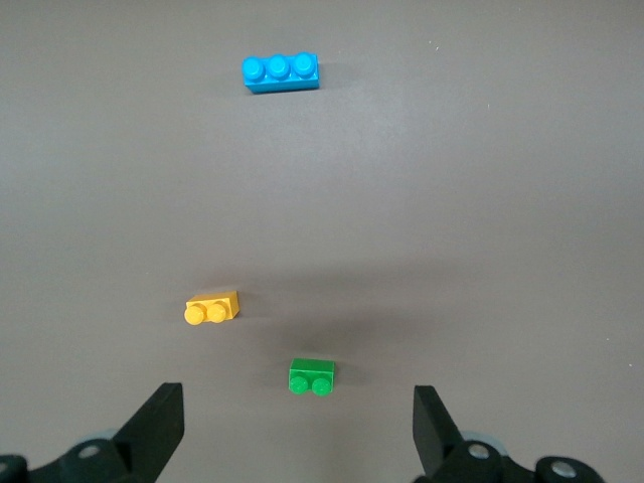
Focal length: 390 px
1. Given the yellow block located at [206, 307], is the green two-stud brick located at [309, 374] left or right of it in the image?
(1) right
(2) left
1
2. are my fingertips left of the blue three-stud brick located at [278, 72]?
(1) No
(2) Yes
1
3. If the robot picked up the green two-stud brick located at [309, 374] and carried it over to the blue three-stud brick located at [278, 72], would it move up or down in the image?
(1) down
(2) up
2
